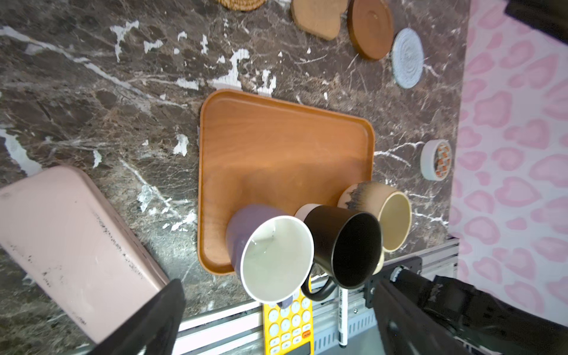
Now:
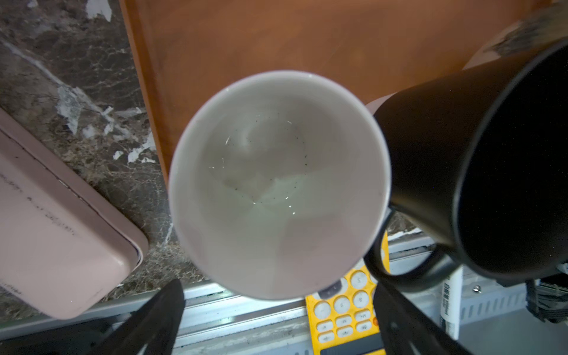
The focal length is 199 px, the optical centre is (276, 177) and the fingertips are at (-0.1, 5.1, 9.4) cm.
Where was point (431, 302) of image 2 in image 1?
[333, 322]
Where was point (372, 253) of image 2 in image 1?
[304, 284]
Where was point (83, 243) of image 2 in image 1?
[146, 284]
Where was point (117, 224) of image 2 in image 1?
[157, 270]
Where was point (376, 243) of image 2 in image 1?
[306, 280]
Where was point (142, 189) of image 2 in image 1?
[174, 247]
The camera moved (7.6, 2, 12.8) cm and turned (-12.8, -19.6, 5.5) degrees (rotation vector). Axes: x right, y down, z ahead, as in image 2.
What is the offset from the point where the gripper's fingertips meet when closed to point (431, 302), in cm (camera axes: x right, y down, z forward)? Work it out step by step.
Same point in image 1: (333, 322)
Lens distortion: small, but non-square pixels can throw off triangulation
Depth ≈ 22.7 cm
Right of the camera ≈ 17.7 cm
Down from the camera ≈ 13.4 cm
Offset = (right, down, depth) - fingertips = (17.7, 13.4, 22.7) - (-0.1, 5.1, 9.4) = (17.8, 8.3, 13.3) cm
Between the fingers? no
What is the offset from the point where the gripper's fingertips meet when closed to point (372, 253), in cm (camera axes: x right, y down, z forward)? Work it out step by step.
Same point in image 1: (304, 284)
Lens distortion: small, but non-square pixels can throw off triangulation
Depth ≈ 12.4 cm
Right of the camera ≈ 6.0 cm
Down from the camera ≈ 4.5 cm
Offset = (right, down, depth) - fingertips = (6.0, 4.5, 12.4) - (-0.1, 5.1, 9.4) = (6.1, -0.6, 3.0) cm
Between the fingers? no
